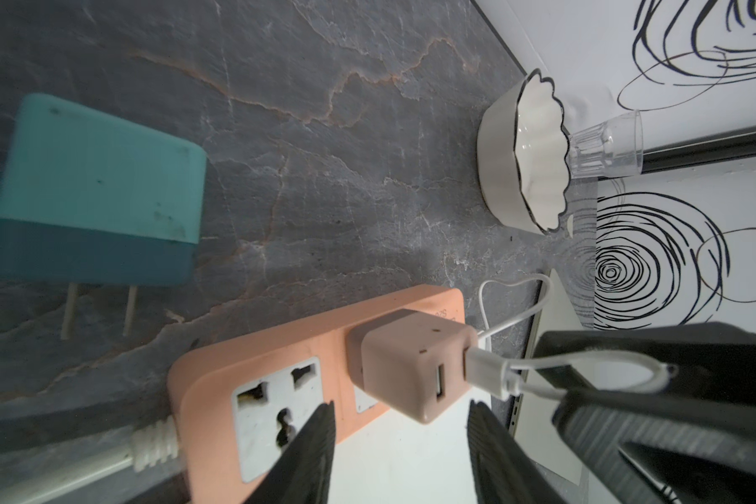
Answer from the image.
Prompt: Is the peach power strip at pixel (x=203, y=384) to the gripper's left or to its right? Tell me briefly.
Response: I'd say left.

Prompt: Can you tell me the distance from the gripper's fingers to the pink charger cube at pixel (x=414, y=362)? Tell me briefly.
Response: I'd put it at 1.6 centimeters.

Prompt: Which way in the onboard image, up or down, gets the tool pointing at the peach power strip at pixel (x=203, y=384)? Tell me briefly.
Response: The answer is up.

